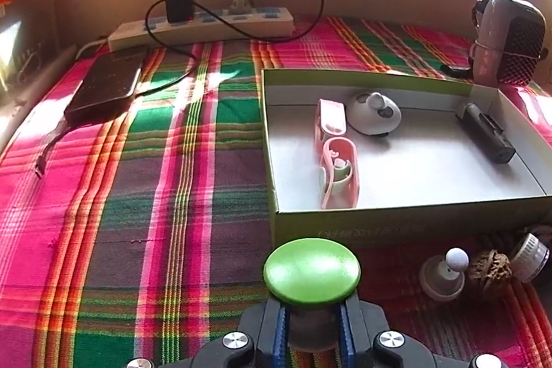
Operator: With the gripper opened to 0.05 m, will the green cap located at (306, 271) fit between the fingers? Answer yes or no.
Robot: yes
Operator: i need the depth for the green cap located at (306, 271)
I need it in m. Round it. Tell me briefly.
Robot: 0.11 m from the camera.
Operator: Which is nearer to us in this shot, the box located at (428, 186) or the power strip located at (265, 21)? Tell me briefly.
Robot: It looks like the box is nearer.
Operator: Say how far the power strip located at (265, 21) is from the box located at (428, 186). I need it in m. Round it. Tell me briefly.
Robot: The distance is about 0.30 m.
